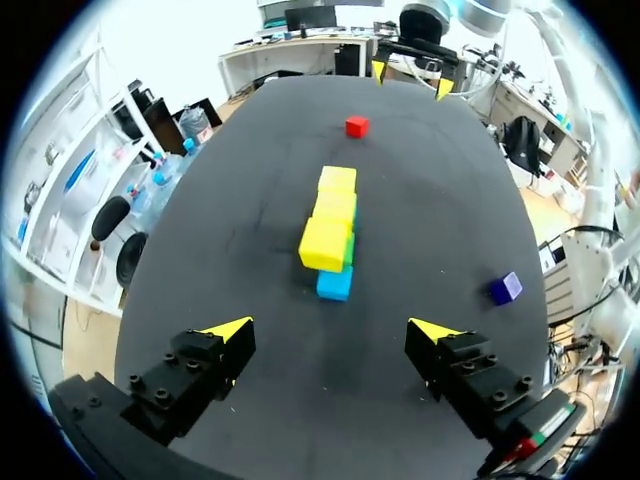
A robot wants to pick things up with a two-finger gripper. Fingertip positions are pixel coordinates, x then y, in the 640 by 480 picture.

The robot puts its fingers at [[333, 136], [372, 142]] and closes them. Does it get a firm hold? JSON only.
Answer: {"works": false, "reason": "slips"}

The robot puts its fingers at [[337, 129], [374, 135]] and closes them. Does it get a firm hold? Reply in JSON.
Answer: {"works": true}

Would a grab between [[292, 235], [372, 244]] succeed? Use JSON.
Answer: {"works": true}

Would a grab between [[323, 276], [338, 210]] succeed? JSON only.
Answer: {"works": false, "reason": "finger_hits_object"}

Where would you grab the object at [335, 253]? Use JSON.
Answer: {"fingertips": [[295, 227], [371, 235]]}

